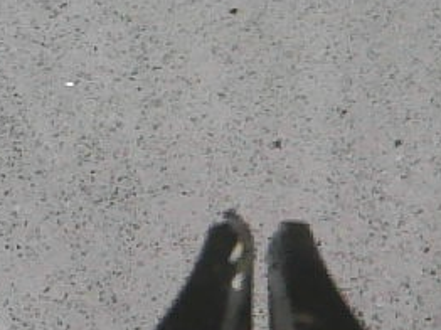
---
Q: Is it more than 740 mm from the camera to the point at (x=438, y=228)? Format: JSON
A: {"value": false}
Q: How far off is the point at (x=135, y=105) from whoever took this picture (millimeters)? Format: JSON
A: {"value_mm": 441}
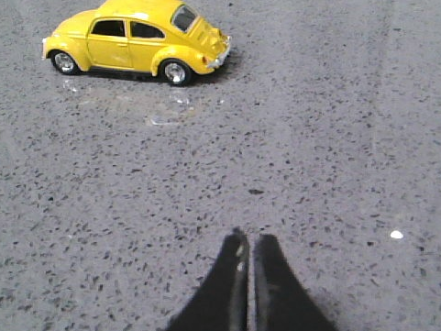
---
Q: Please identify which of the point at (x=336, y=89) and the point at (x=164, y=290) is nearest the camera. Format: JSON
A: {"value": "point at (x=164, y=290)"}
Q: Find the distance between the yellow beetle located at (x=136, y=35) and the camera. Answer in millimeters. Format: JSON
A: {"value_mm": 251}
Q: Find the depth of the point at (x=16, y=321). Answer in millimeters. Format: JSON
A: {"value_mm": 155}
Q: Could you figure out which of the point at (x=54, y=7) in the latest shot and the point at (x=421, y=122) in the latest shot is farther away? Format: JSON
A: {"value": "point at (x=54, y=7) in the latest shot"}
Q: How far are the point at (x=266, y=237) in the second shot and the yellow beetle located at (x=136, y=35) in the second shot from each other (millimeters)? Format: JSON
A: {"value_mm": 175}
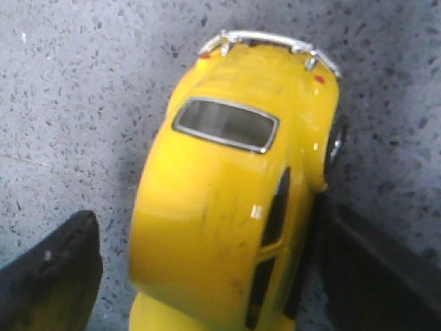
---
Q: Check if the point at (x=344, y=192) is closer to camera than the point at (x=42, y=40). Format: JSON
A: {"value": true}
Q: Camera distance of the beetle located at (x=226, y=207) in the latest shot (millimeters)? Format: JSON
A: {"value_mm": 101}
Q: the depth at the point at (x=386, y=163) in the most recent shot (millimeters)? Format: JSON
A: {"value_mm": 122}
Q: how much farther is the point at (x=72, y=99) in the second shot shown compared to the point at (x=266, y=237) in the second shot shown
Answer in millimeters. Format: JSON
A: {"value_mm": 144}
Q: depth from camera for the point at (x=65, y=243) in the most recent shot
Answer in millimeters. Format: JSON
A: {"value_mm": 92}
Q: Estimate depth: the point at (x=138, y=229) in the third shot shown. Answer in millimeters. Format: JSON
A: {"value_mm": 111}
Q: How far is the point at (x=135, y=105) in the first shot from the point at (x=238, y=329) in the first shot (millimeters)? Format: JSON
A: {"value_mm": 360}
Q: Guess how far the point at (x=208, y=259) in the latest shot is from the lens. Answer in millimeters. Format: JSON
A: {"value_mm": 105}
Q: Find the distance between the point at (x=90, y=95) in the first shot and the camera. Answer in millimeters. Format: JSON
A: {"value_mm": 448}
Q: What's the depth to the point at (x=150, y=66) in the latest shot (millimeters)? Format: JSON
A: {"value_mm": 150}
